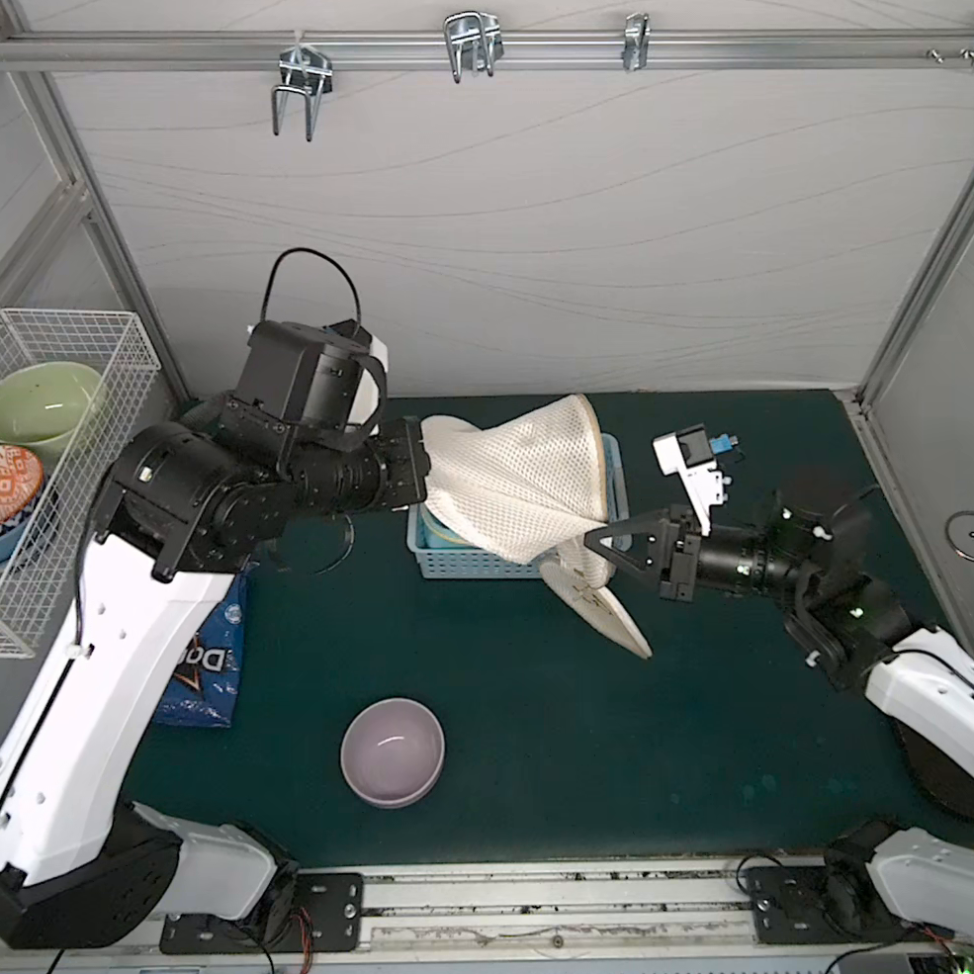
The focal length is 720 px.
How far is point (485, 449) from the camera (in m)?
0.660
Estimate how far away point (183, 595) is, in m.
0.378
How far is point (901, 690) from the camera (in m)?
0.522
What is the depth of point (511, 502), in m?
0.640
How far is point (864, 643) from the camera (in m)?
0.545
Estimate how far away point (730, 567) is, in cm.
61.8
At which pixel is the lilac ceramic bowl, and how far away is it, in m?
(394, 751), 0.854 m
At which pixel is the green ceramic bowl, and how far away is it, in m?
(39, 405), 0.754 m
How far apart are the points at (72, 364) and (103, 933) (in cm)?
53.4
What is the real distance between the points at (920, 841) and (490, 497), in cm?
48.4
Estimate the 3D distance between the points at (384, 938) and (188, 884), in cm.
29.3
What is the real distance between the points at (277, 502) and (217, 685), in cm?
58.1
